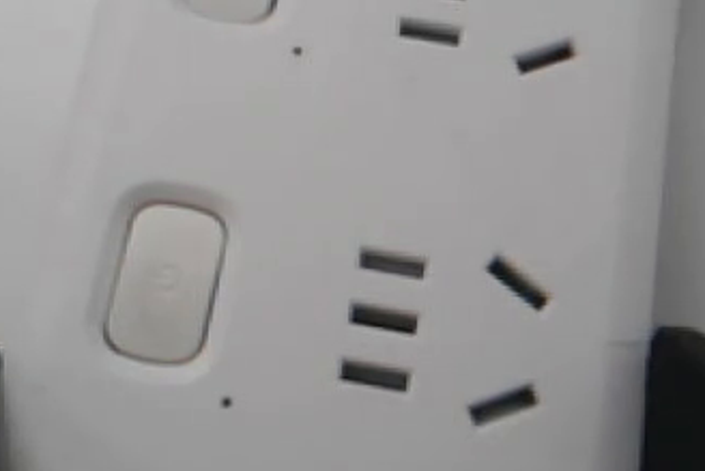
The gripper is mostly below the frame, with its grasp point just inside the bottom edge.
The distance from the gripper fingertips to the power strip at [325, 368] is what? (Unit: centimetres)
About 1.3cm from the power strip at [325, 368].
